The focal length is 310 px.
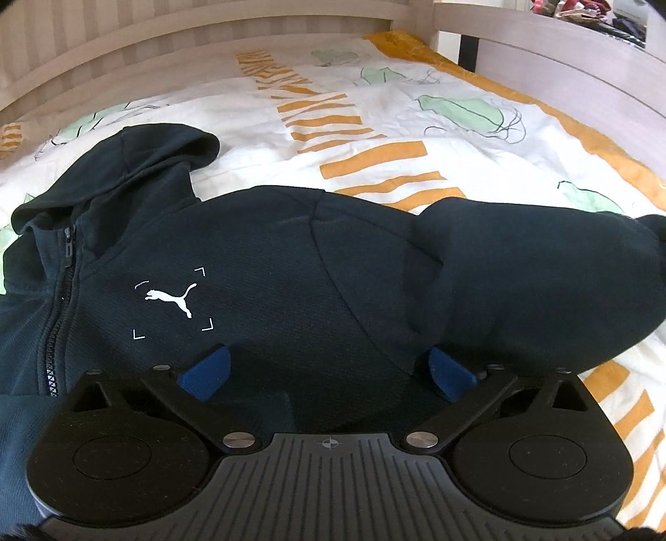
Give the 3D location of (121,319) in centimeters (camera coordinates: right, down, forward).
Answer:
(-11.1, 2.2, 13.9)

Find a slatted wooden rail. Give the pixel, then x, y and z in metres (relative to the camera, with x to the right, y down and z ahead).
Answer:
(125, 54), at (-0.646, -0.711, 0.623)

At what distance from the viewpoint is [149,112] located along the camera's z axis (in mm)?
366

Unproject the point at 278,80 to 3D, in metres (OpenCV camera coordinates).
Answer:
(-0.102, -0.401, 0.530)

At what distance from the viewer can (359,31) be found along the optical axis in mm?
824

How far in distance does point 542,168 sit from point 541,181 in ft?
0.185

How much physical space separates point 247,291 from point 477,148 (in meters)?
0.256

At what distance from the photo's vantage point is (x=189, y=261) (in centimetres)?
16.7

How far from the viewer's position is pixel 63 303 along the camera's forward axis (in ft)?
0.474

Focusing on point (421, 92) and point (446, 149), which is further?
point (421, 92)

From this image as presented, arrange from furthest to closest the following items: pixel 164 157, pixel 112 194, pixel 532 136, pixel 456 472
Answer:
pixel 532 136, pixel 164 157, pixel 112 194, pixel 456 472

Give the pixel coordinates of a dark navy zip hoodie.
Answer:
(258, 266)

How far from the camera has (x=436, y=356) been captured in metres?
0.121

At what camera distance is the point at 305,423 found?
0.382 feet

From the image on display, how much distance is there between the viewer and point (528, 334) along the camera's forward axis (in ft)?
0.433

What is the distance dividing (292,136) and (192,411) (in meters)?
0.306

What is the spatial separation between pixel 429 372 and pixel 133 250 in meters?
0.188

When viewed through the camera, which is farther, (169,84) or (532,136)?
(169,84)

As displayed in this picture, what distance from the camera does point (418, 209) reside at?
211mm
